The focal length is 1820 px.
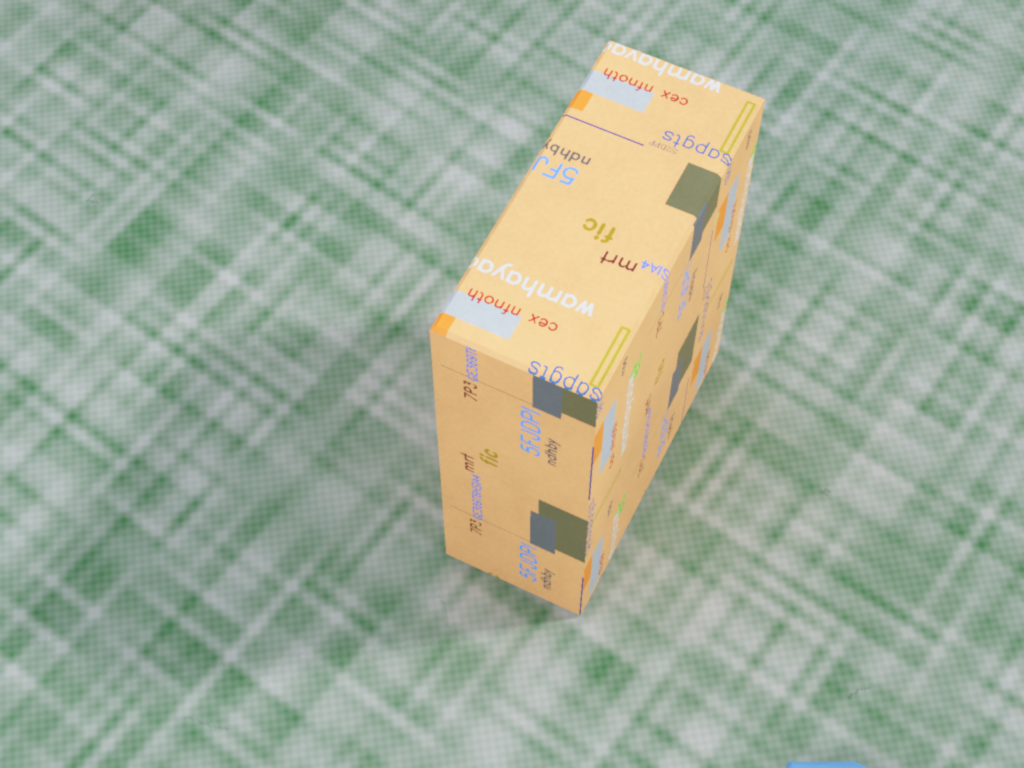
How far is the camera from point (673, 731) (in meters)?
0.358

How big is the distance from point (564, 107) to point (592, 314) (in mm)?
146

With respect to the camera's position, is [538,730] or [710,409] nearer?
[538,730]

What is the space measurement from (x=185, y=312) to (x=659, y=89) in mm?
134

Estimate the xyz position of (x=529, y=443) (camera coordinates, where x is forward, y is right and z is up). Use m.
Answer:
(0.318, 0.003, -0.010)

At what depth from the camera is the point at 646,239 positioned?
0.310m

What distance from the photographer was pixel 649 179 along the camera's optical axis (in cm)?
31.7

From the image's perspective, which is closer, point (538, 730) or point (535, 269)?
point (535, 269)

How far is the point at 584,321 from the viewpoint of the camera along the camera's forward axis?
302 mm

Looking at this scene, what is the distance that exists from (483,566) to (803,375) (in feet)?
0.277

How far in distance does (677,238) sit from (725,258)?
0.050 metres

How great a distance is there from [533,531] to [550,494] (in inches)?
0.74

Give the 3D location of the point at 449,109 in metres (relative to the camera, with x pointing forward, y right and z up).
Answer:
(0.437, -0.015, 0.066)

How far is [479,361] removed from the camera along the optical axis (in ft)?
0.992

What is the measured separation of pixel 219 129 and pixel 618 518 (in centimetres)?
14.4

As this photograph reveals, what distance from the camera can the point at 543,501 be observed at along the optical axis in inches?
13.17

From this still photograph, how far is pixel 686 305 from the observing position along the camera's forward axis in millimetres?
337

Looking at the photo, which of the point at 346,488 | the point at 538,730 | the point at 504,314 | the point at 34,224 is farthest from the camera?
the point at 34,224

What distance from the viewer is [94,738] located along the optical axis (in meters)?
0.358

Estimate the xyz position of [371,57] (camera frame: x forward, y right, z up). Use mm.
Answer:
(446, -34, 80)

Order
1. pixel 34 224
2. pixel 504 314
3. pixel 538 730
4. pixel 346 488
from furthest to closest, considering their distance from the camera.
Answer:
pixel 34 224
pixel 346 488
pixel 538 730
pixel 504 314

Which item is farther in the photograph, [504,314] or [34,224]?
[34,224]

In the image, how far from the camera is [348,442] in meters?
0.391
